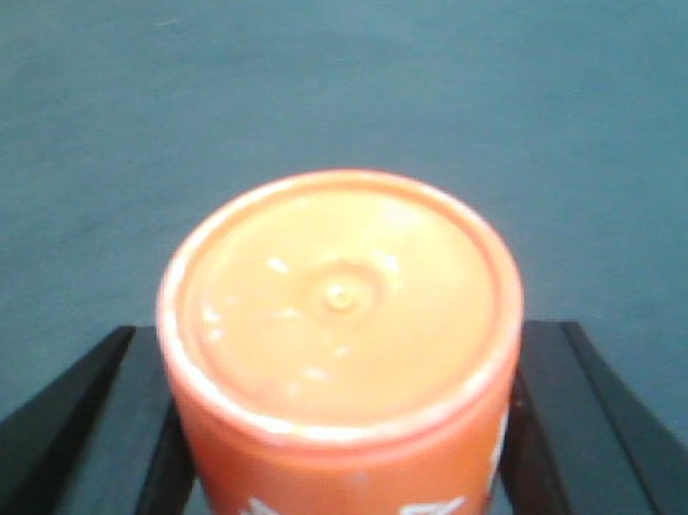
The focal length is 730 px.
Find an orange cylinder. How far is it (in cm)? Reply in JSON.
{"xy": [341, 310], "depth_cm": 9.3}
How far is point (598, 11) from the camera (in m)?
0.727
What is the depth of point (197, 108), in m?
0.627
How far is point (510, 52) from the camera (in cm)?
68.4
